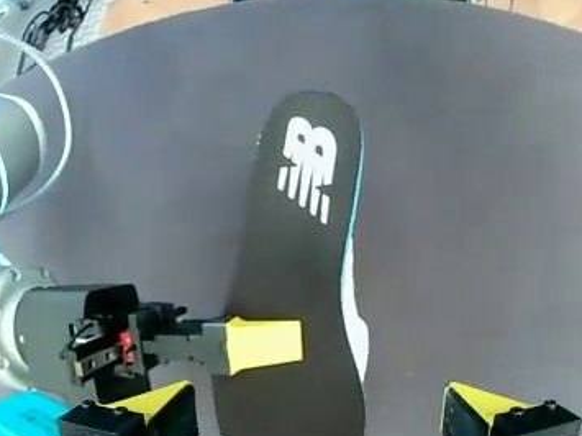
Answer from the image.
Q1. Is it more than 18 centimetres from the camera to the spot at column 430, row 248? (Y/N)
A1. Y

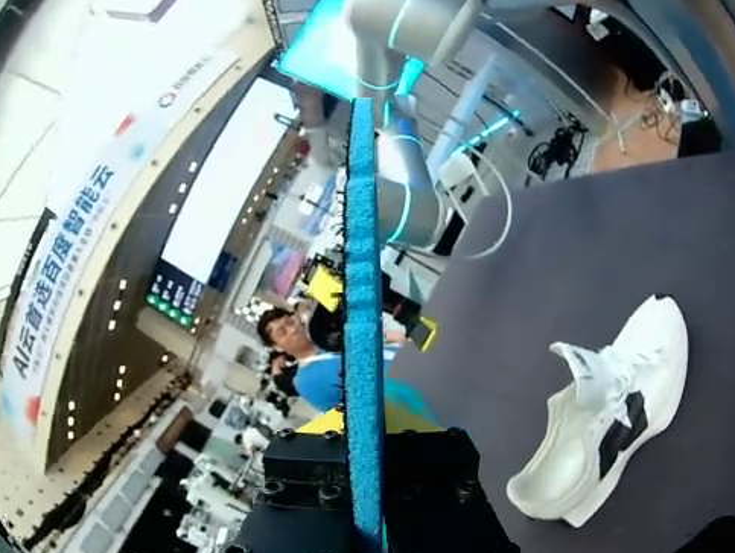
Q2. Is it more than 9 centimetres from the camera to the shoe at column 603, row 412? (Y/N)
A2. Y

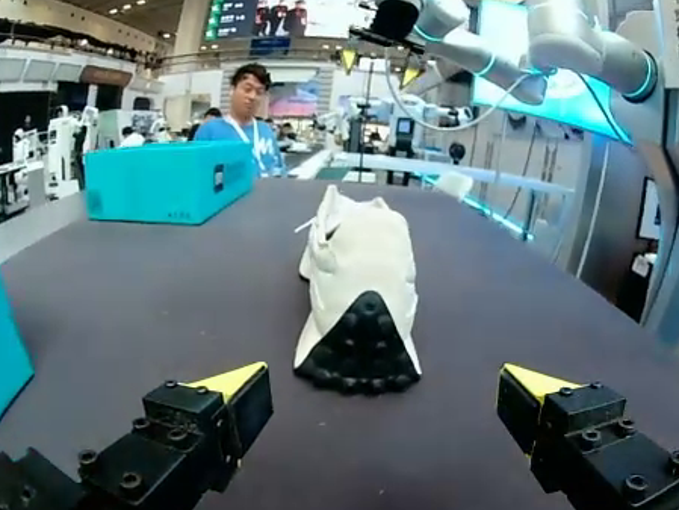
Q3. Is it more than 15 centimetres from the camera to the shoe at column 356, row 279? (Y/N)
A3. Y

